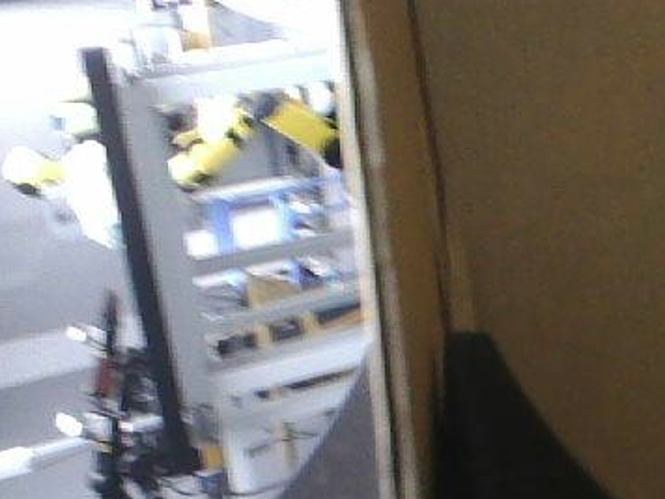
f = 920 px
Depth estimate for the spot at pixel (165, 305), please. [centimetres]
196.5 centimetres

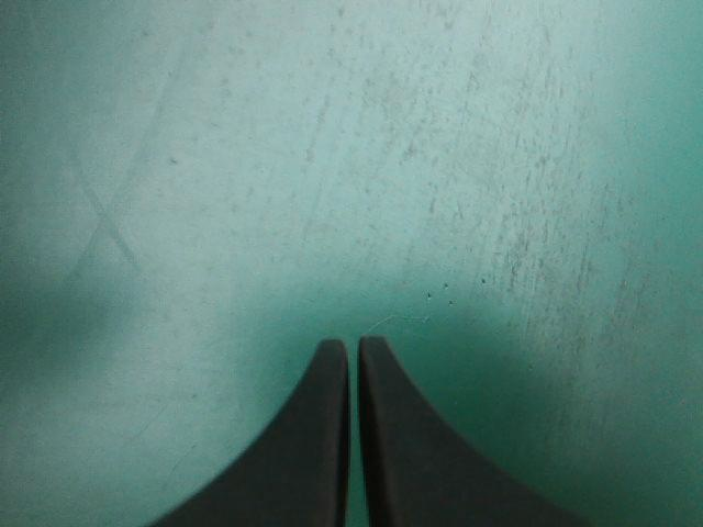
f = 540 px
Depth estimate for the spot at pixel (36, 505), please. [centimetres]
19.7 centimetres

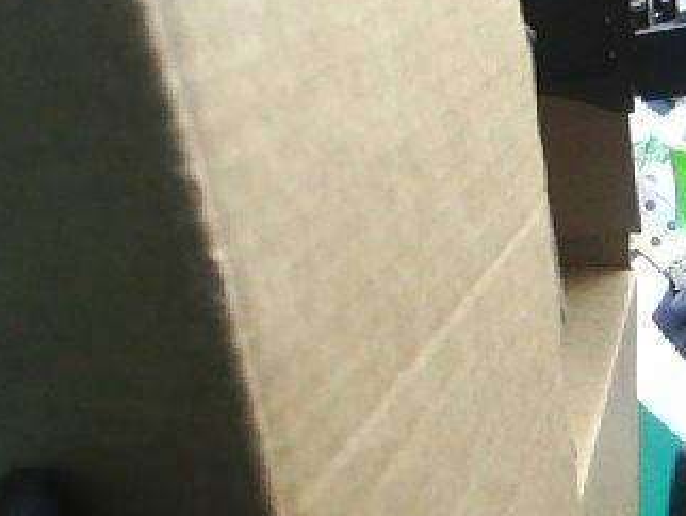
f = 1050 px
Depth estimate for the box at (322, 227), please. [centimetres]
12.0 centimetres

